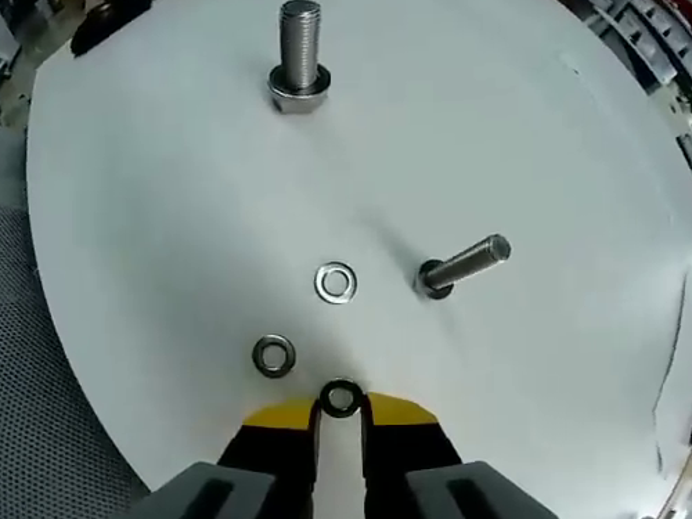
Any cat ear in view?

no

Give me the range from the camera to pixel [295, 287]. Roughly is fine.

5 inches

